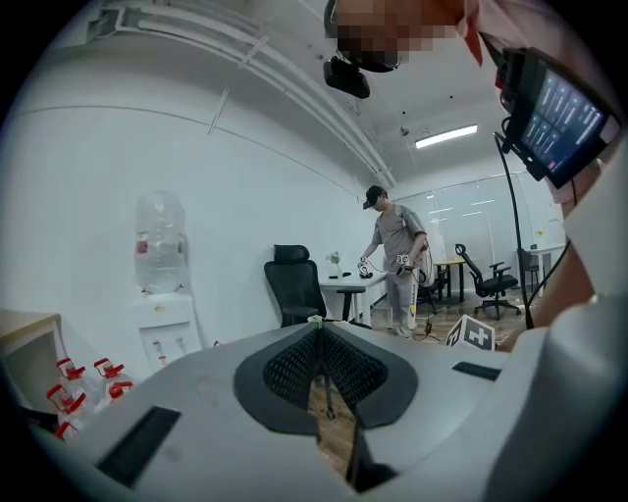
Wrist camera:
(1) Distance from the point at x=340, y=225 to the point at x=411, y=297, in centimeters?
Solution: It's about 127.0 centimeters.
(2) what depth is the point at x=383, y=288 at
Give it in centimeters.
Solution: The point at x=383, y=288 sits about 313.3 centimeters away.
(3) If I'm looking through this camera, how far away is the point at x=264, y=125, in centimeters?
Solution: The camera is 124.7 centimeters from the point at x=264, y=125.
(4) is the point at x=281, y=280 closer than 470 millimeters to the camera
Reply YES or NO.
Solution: NO
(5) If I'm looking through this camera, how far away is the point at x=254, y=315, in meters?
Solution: Approximately 1.007 meters.
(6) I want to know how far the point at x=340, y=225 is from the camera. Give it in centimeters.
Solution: It's about 204.4 centimeters away.
